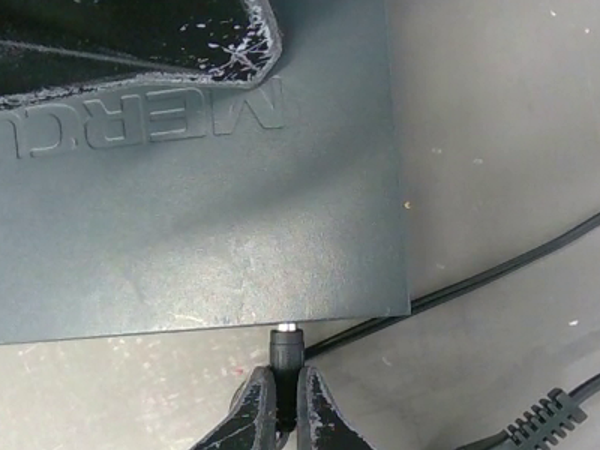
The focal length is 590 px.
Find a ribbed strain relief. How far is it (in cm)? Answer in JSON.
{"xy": [555, 414], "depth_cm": 13.3}
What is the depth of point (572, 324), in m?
0.15
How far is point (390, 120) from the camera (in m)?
0.13
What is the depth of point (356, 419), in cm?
15.8
